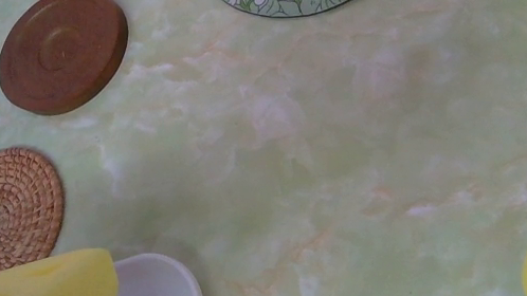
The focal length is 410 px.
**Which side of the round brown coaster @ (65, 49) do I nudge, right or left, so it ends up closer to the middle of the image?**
Left.

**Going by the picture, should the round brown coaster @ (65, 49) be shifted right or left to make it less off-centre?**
Right.

